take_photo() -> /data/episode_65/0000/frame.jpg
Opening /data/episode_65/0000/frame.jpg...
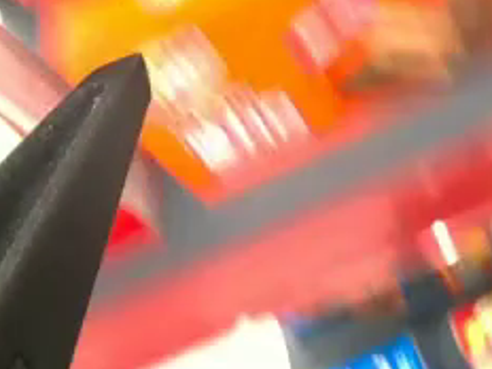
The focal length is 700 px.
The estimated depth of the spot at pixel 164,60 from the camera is 10.6 in.
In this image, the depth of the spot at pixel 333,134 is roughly 12.3 in.
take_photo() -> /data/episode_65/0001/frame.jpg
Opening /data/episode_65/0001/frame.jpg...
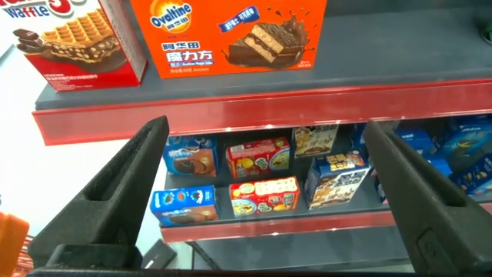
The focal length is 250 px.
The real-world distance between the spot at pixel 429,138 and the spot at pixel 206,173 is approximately 21.2 in.
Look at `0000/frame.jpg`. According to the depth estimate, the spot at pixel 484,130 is 11.0 in from the camera.
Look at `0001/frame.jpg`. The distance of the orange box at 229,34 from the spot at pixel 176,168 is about 19.3 in.
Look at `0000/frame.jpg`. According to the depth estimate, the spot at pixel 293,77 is 11.2 in from the camera.
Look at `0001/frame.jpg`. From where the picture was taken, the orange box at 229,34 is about 10.1 in away.
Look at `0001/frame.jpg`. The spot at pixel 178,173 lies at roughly 27.3 in from the camera.
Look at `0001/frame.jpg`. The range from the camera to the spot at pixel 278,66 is 11.3 in.
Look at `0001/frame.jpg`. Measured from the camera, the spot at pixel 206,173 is 26.8 in away.
